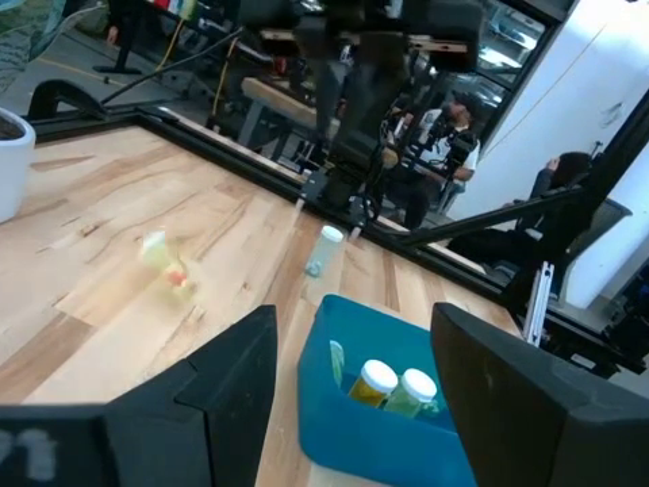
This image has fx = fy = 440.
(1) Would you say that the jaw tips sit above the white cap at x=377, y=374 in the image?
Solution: yes
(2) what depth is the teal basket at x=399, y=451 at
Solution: about 0.306 metres
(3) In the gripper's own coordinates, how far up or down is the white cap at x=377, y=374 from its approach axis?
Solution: down by 0.140 metres
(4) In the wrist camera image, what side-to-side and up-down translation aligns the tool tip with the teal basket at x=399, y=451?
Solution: right by 0.045 metres, then down by 0.183 metres
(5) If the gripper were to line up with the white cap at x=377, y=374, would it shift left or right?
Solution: right
